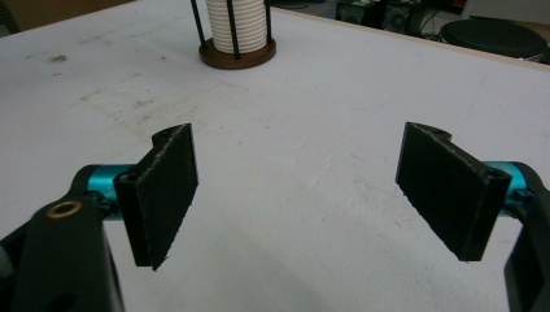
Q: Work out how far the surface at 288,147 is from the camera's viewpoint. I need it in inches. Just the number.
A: 9.7
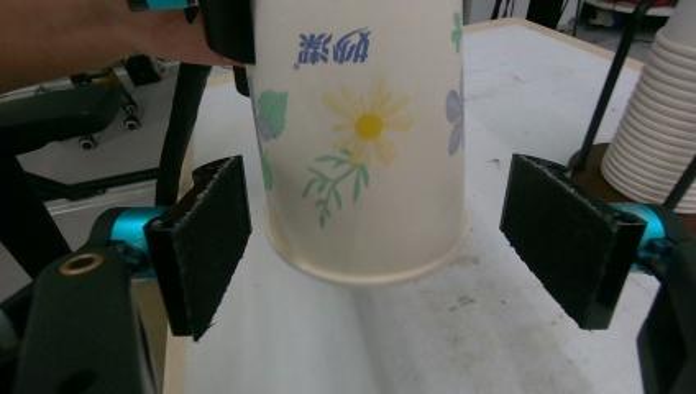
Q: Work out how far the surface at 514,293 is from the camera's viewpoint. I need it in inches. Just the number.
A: 8.2
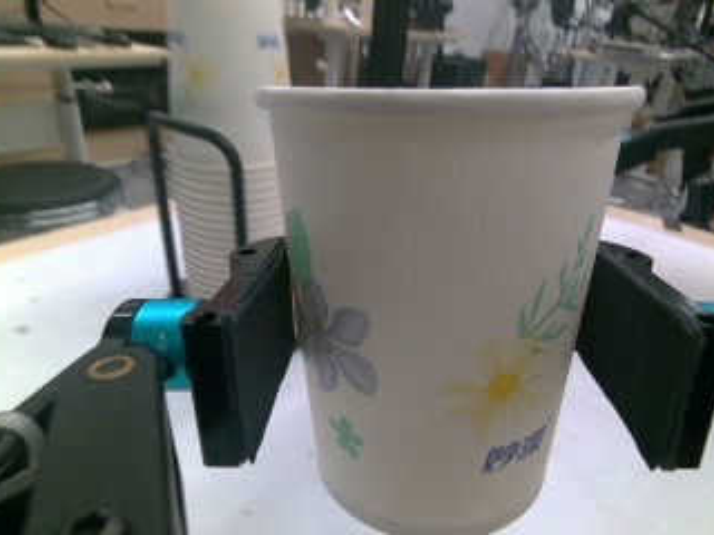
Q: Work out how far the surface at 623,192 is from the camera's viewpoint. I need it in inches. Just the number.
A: 108.5
